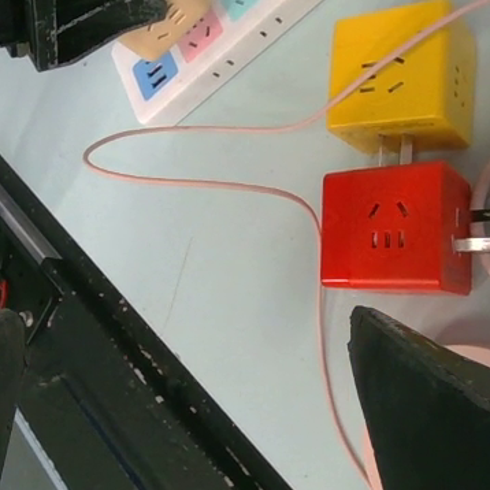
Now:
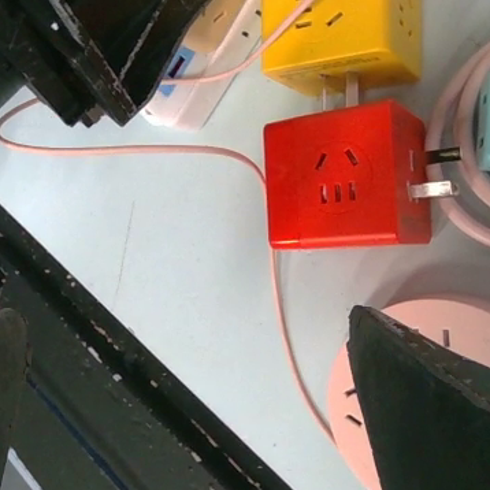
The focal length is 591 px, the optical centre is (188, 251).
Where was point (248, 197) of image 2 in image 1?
[302, 239]
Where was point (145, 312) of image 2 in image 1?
[193, 340]
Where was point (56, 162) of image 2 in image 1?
[127, 190]
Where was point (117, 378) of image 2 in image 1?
[159, 400]
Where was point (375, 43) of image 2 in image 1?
[431, 110]
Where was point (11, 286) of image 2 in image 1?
[67, 305]
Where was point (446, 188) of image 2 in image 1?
[488, 244]
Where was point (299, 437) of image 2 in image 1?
[330, 470]
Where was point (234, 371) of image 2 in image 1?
[273, 402]
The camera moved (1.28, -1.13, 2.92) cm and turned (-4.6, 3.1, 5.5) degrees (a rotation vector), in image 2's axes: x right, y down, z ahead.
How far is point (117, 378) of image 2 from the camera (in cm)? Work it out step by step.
Same point in image 1: (159, 400)
Lens distortion: small
Without the rotation = (159, 400) rotated by (4.6, -3.1, -5.5) degrees = (140, 354)
Parallax in y = 354 - 378 = -24 px
Pixels from centre = 354 - 251 = 103 px
Depth = (focal length * move down - pixels from centre * move ahead) / parallax = (591 * (-1.13) - 103 * 2.92) / (-24) = (-667.83 - 300.76) / (-24) = -968.59 / (-24) = 40.4 cm
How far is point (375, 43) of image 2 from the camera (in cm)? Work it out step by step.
Same point in image 1: (431, 110)
Lens distortion: small
Without the rotation = (431, 110) rotated by (4.6, -3.1, -5.5) degrees = (383, 41)
Parallax in x = 383 - 375 = 8 px, too small to triangulate
Depth by eye ~ 24.0 cm
